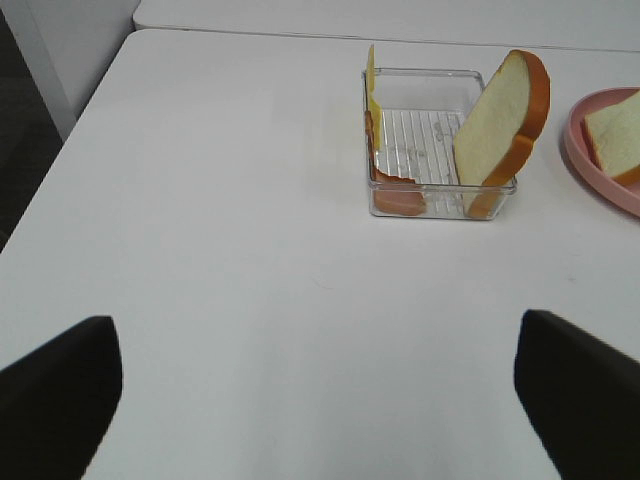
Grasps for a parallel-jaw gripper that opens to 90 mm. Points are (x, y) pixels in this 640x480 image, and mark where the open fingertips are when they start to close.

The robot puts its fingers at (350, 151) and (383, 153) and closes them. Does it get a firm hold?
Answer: Yes

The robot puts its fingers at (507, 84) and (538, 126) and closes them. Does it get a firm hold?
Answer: No

